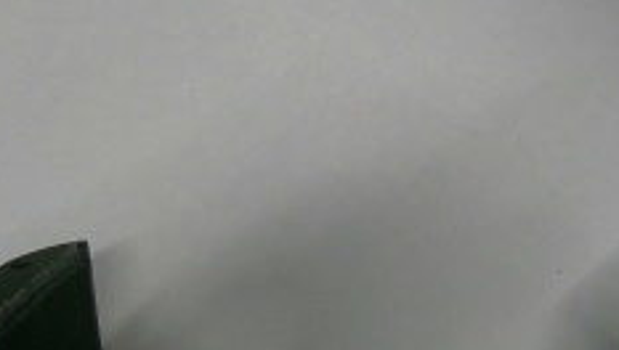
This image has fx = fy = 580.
How far from the camera would you say the point at 1,178 is? Answer in centimeters. Answer: About 13.5 centimeters from the camera.
Could you work out the distance between the point at 128,147 and the point at 455,9? Answer in centimeters. Answer: The distance is about 9.3 centimeters.
I'd like the distance from the camera to the point at 455,9. Answer in centimeters. Answer: Close to 15.9 centimeters.
Is the point at 503,232 less than 6 centimeters from the camera? Answer yes or no. Answer: No.
